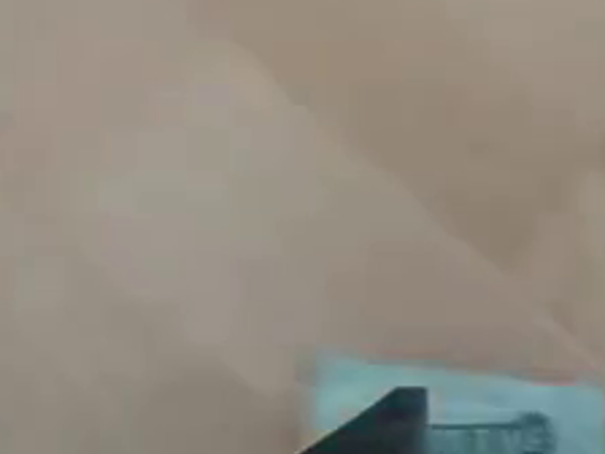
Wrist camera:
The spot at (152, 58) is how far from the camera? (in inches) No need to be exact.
6 in
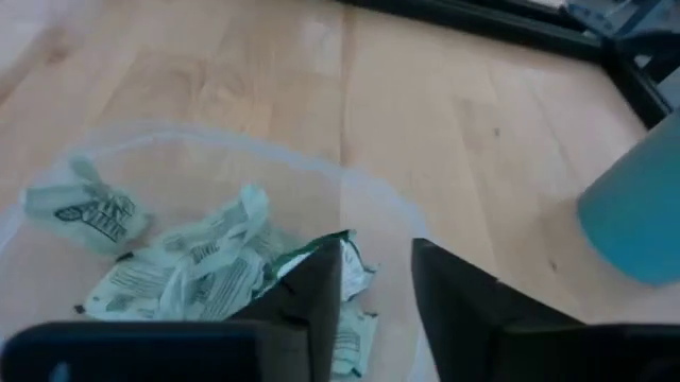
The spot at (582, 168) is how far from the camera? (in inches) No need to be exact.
11 in
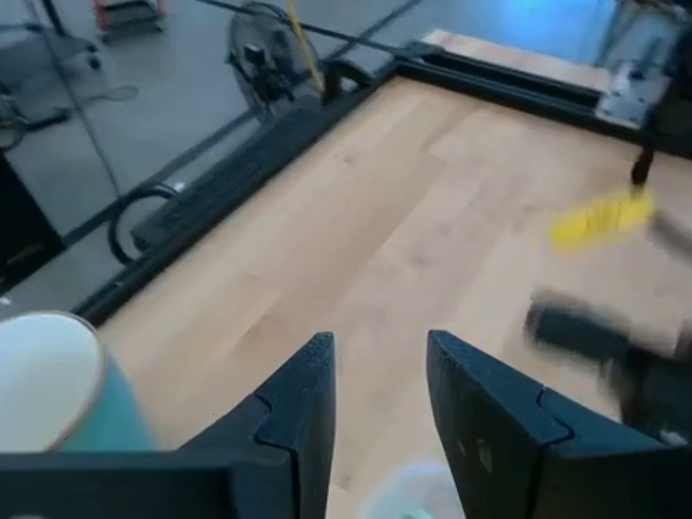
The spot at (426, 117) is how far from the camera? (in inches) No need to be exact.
26 in
